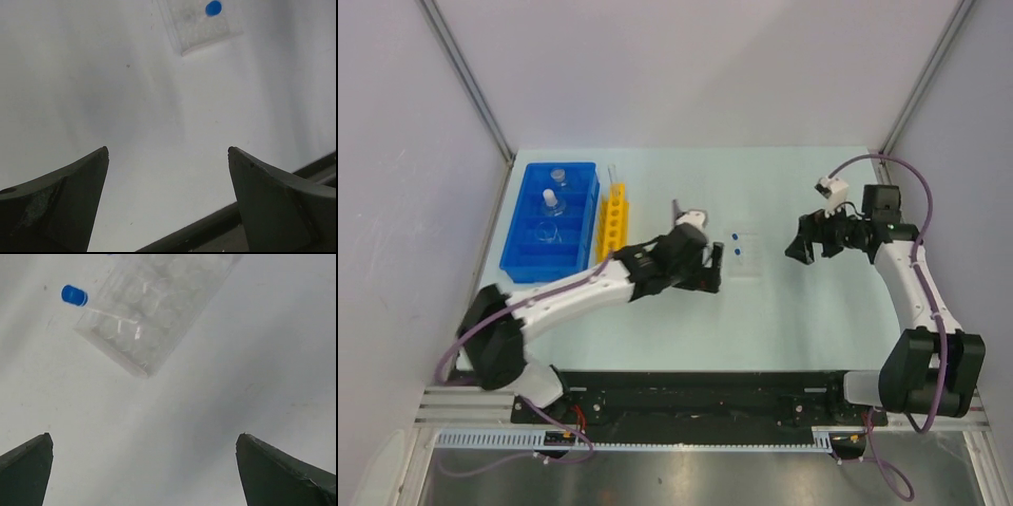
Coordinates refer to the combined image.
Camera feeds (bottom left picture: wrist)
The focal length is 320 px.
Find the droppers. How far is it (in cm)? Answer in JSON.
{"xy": [75, 293], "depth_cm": 23.2}
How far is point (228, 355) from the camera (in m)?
0.29
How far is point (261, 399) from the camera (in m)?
0.28
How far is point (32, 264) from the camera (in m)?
0.34
